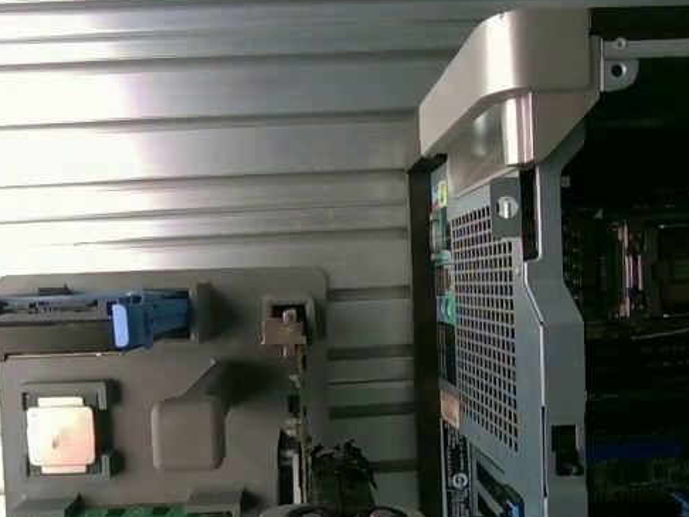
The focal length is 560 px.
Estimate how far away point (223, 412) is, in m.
0.24
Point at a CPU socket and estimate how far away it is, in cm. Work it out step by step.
Location: (682, 271)
Opposite edges: (681, 213), (683, 322)
Span in the image = √((683 − 681)² + (322 − 213)²) = 109 px
Real span ≈ 7.2 cm
Distance = focal length × real span / span in the image = 560 × 7.2 / 109 = 37.0 cm
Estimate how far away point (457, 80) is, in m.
0.25
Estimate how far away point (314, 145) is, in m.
0.37
